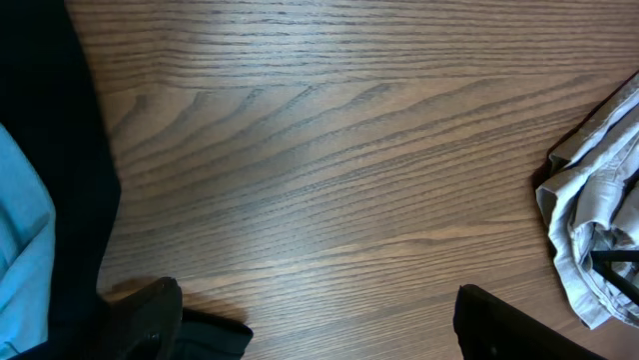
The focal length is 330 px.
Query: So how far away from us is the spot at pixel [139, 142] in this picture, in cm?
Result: 18.1 cm
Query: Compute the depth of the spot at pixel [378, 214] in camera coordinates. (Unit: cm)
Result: 24.8 cm
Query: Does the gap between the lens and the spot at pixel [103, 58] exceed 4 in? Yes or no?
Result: yes
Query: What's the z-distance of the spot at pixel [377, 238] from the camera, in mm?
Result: 256 mm
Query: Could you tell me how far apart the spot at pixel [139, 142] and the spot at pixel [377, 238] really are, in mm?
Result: 178 mm
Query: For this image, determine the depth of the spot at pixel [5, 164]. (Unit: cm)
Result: 15.3 cm
